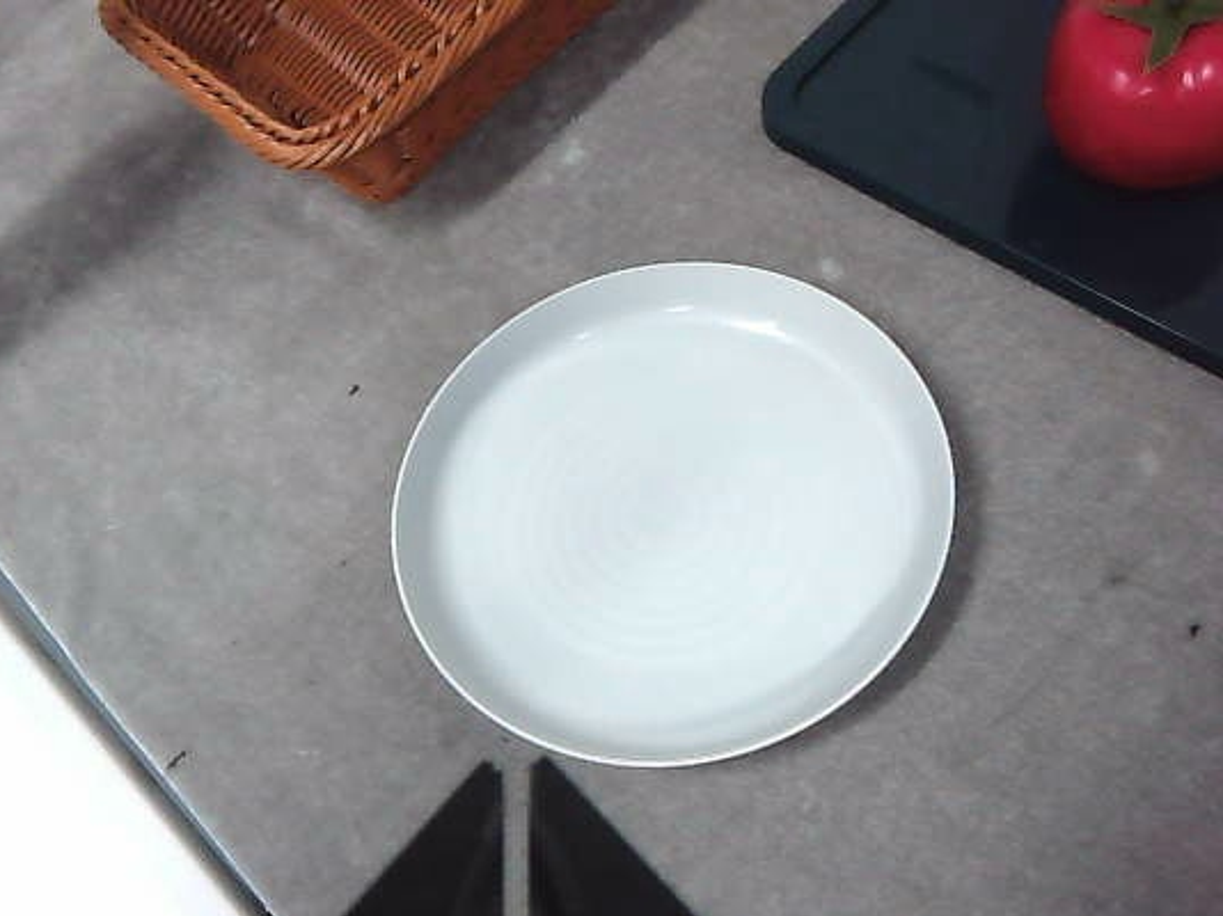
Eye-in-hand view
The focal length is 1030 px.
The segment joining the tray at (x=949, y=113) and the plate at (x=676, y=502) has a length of 187 millimeters.
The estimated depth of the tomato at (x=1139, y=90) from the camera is 317 millimeters.
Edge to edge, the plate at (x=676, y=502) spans 185 millimeters.
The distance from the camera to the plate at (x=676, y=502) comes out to 356 millimeters.
